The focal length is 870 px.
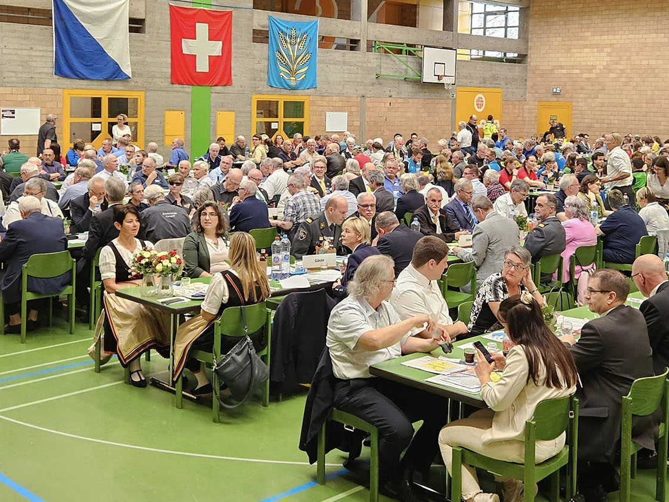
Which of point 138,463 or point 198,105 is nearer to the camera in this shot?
point 138,463

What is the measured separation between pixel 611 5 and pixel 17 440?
24.7 meters

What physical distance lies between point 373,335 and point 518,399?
2.95 feet

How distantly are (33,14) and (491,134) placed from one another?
12.5 m

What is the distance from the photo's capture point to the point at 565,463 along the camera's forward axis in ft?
14.6

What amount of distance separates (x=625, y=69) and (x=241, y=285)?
23.0 m

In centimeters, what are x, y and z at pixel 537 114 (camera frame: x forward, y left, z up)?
(2840, -665, 448)

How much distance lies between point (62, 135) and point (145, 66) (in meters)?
2.44

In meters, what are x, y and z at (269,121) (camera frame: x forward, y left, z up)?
(22.00, 1.63, 3.28)

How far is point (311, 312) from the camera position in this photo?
6400 millimetres

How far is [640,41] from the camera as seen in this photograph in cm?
2579

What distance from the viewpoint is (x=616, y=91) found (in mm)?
26507

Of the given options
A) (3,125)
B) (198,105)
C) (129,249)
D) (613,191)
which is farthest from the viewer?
(198,105)

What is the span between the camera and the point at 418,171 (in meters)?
16.3

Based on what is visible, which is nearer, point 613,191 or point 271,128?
point 613,191

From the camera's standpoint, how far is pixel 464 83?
26451 mm

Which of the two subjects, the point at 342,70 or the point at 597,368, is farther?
the point at 342,70

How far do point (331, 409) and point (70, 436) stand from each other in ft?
6.46

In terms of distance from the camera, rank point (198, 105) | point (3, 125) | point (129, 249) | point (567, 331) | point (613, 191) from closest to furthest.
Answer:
point (567, 331)
point (129, 249)
point (613, 191)
point (3, 125)
point (198, 105)

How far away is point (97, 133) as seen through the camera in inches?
744

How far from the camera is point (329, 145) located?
56.0ft

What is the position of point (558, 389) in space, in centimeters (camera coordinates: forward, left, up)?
(422, -109, -68)

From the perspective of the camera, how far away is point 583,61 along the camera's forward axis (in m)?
27.1
